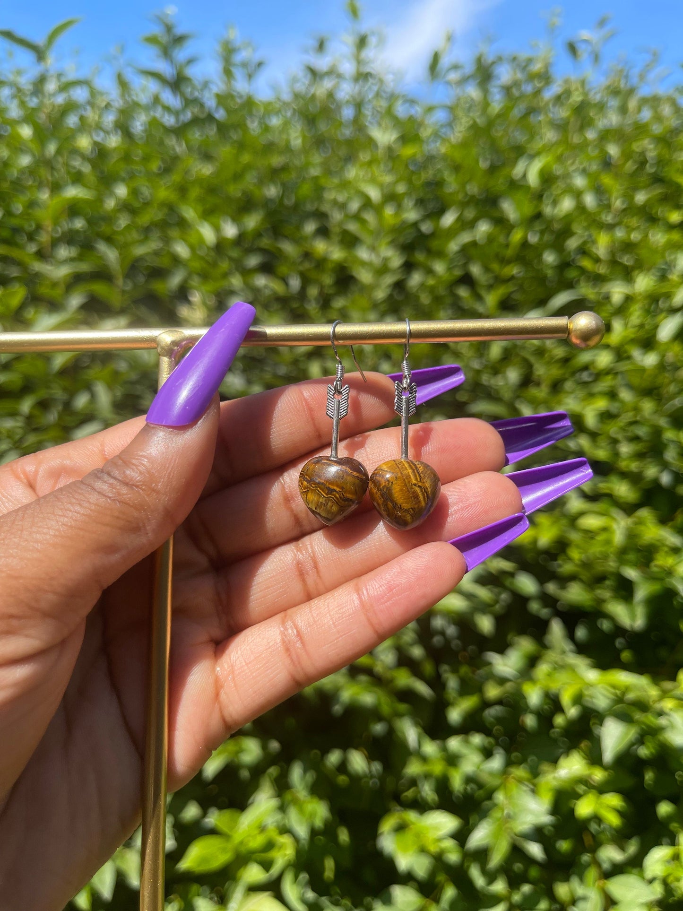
depth from camera for the brown heart-shaped stone at (332, 486)
A) 166 mm
B) 356 mm
A
Depth-wise, the spot at (26, 682) or the spot at (476, 507): which comes first?
A) the spot at (476, 507)
B) the spot at (26, 682)
B
The earring at (404, 474) — depth?
A) 107 mm
B) 69 mm
C) 165 mm
C
